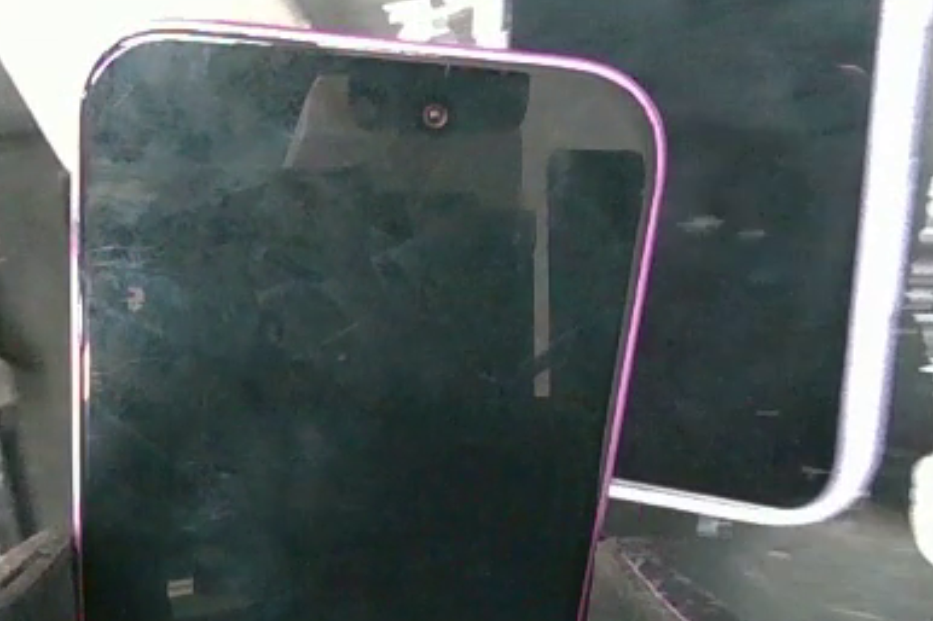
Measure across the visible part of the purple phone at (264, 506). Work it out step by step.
Real span ≈ 7.0 cm
Opposite edges: (75, 489), (595, 538)
Span in the image = √((595 - 75)² + (538 - 489)²) = 522 px
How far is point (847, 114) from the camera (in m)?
0.169
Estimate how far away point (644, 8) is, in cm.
18.2
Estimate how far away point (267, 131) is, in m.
0.125
